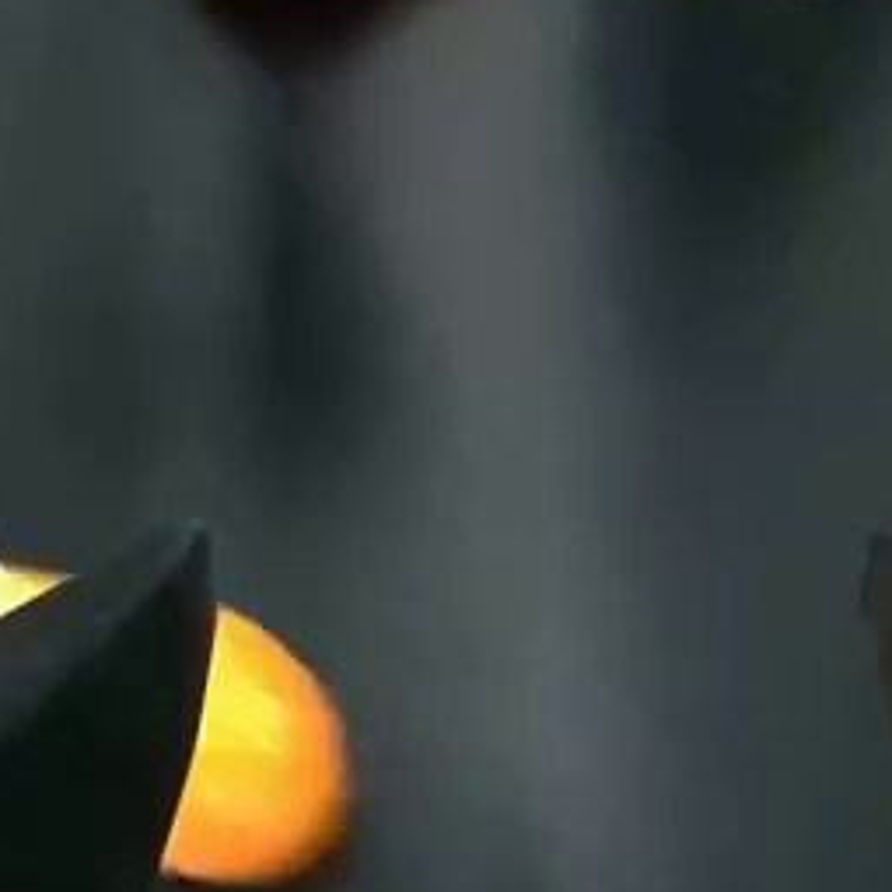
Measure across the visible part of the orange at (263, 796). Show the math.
True size ≈ 5.1 cm
Opposite edges: (244, 881), (294, 660)
Apparent size = √((294 − 244)² + (881 − 660)²) = 227 px
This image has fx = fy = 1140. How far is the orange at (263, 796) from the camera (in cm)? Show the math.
Distance = focal length × true size / apparent size = 1140 × 5.1 / 227 = 25.6 cm
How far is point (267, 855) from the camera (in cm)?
26.1
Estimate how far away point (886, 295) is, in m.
0.364
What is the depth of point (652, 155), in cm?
38.5
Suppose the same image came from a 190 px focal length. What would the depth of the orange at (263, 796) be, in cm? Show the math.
Distance = focal length × true size / apparent size = 190 × 5.1 / 227 = 4.3 cm
